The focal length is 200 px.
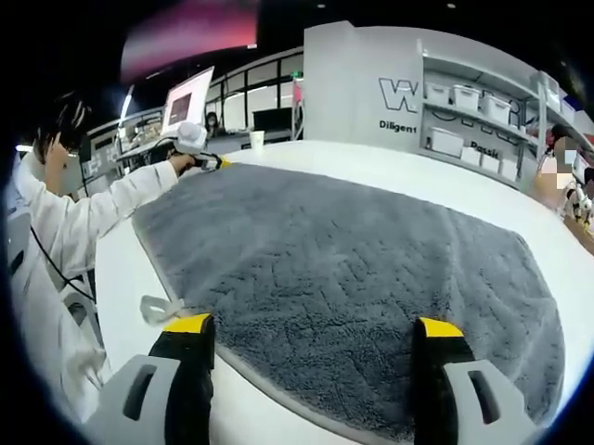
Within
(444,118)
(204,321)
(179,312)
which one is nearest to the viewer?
(204,321)

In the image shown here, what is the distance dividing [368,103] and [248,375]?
9.632 ft

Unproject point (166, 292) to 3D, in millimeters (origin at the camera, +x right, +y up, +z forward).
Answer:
(-119, -52, 128)

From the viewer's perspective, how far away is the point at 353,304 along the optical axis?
4.96 inches

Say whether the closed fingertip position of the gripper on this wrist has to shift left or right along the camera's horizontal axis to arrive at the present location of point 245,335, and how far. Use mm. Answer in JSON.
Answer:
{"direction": "left", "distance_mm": 50}

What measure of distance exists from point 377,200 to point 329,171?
0.186m

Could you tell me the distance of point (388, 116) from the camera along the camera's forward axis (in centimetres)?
216.8

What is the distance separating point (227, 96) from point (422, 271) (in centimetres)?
571.4

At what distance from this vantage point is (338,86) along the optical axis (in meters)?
2.232

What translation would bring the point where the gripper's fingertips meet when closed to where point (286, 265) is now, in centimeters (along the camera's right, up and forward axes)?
(-2.9, 2.6, 3.4)

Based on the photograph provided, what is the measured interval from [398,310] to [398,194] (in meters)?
0.247

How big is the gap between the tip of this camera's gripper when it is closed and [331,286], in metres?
0.021

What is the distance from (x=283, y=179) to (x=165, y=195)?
0.261 meters

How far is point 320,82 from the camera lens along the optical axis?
2.282m

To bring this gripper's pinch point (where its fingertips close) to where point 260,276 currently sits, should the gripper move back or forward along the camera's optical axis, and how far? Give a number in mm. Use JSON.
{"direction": "forward", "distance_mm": 22}

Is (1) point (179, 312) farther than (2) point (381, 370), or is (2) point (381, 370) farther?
(1) point (179, 312)

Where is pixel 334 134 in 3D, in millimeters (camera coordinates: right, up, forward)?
(389, 1408, 2625)

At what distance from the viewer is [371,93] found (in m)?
2.103

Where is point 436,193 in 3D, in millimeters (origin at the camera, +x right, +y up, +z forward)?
(270, 79, 344)

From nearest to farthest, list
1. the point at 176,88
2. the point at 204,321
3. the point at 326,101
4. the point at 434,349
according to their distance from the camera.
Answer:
1. the point at 434,349
2. the point at 204,321
3. the point at 176,88
4. the point at 326,101

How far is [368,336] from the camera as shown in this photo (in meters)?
0.103

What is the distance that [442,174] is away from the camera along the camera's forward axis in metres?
0.519

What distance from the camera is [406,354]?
0.289 ft

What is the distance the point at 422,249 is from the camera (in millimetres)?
177

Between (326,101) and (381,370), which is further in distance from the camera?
(326,101)

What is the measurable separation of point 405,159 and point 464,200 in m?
0.416

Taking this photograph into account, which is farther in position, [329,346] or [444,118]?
[444,118]
